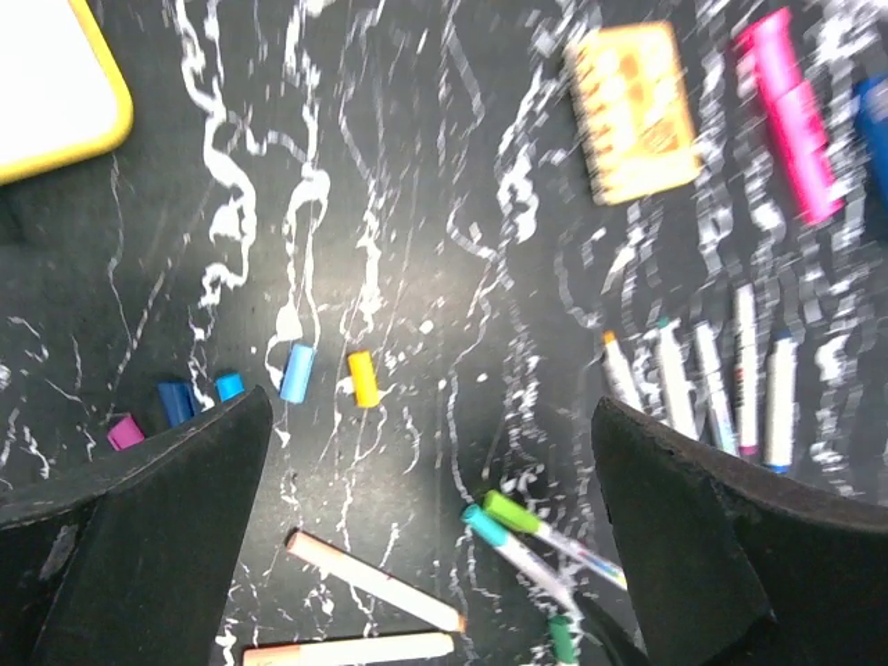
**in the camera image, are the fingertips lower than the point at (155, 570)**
No.

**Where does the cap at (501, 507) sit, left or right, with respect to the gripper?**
Easy: right.

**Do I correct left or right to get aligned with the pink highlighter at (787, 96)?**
Right.

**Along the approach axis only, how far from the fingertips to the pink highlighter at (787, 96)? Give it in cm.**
Still 31.4 cm.

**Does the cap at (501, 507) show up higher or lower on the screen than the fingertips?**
In the picture, the cap at (501, 507) appears lower than the fingertips.

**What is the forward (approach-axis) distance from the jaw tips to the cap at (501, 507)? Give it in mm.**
That'd be 56 mm.

